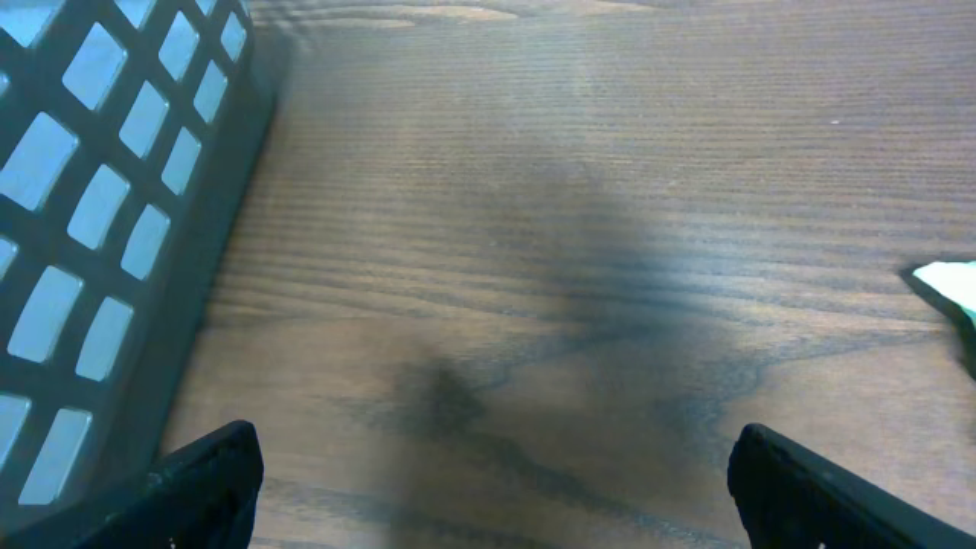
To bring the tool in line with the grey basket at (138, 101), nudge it left.
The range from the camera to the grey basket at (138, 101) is one hundred sixty-three millimetres.
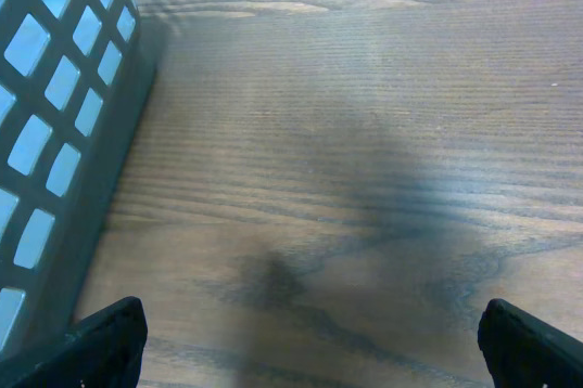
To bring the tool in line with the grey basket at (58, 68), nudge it left.
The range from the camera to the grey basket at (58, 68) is one hundred sixty-three millimetres.
